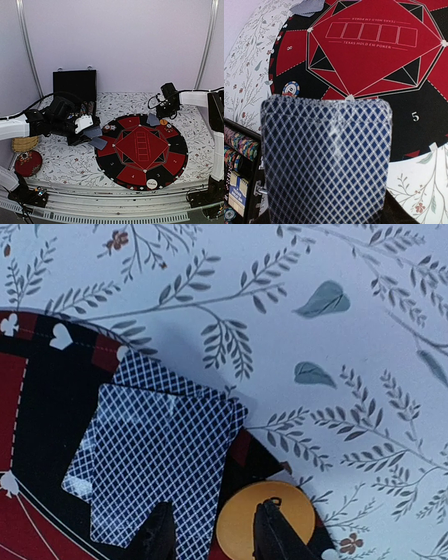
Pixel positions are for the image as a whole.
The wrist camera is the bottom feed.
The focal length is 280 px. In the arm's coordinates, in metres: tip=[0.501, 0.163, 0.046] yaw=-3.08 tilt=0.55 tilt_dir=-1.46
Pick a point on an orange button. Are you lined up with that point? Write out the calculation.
Orange button: pixel (238, 523)
Spot straight below the gripper: (215, 489)
Error right in the image ≈ 0.011 m
Error up in the image ≈ -0.020 m
Image right, in the arm's axes = (cos(yaw), sin(yaw)) = (cos(-3.08), sin(-3.08)) = (-0.998, -0.062)
Image up, in the arm's axes = (-sin(yaw), cos(yaw)) = (0.062, -0.998)
Move = error right · image right + error up · image up = 0.011 · (-0.998, -0.062) + (-0.020) · (0.062, -0.998) = (-0.012, 0.019) m
Goal = tip + move = (0.501, 0.163) + (-0.012, 0.019) = (0.489, 0.182) m
Distance to move = √((-0.012)² + 0.019²) = 0.022 m
Lined up (within 0.02 m)? 0.022 ≥ 0.02, so no
